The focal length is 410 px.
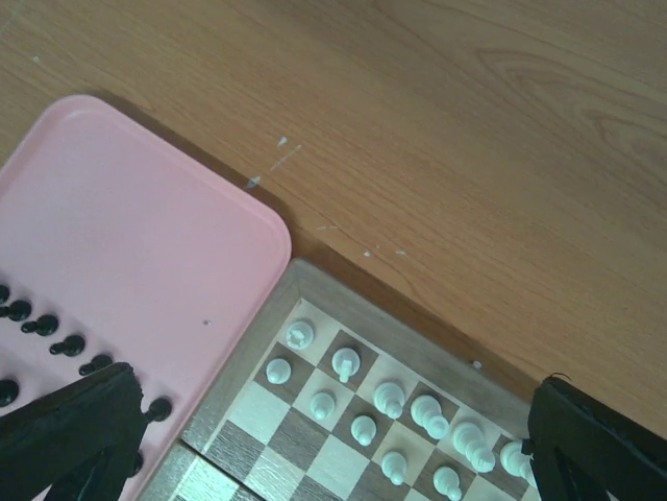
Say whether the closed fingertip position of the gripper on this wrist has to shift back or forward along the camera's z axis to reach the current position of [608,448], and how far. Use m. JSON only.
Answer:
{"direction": "back", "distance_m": 0.029}

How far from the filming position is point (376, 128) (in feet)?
1.014

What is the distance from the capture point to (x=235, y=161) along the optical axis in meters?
0.310

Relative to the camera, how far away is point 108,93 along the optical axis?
319 mm

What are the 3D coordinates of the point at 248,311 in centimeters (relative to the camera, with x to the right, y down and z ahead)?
(-6.2, 4.4, 29.4)

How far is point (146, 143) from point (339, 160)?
0.148 m

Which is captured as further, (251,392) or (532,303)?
(532,303)

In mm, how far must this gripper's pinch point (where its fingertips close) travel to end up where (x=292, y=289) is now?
181

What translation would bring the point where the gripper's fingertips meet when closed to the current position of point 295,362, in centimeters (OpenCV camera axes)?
(-2.7, 4.0, 17.3)

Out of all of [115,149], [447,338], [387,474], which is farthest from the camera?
[115,149]

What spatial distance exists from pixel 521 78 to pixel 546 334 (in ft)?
0.630

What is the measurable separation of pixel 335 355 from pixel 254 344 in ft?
0.177

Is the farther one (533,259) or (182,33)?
(182,33)

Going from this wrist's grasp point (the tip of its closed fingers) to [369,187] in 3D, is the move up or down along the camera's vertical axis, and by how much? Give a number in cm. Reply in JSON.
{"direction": "up", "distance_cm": 8.0}

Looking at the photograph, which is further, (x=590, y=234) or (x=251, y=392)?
(x=590, y=234)

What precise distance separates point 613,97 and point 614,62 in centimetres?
2.8

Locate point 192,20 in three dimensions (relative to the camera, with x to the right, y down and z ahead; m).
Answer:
(-0.113, -0.183, 0.323)

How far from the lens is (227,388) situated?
26.9cm

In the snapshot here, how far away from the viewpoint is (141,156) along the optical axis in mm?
310

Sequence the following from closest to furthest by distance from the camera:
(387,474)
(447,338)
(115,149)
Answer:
(387,474) → (447,338) → (115,149)

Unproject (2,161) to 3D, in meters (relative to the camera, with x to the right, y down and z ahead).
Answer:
(-0.259, -0.069, 0.316)

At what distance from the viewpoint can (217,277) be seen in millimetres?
299

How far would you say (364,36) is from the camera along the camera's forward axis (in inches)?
12.48

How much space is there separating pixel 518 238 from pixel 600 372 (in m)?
0.109

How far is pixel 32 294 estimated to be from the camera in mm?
302

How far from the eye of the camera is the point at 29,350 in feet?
0.975

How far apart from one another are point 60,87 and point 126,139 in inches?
2.88
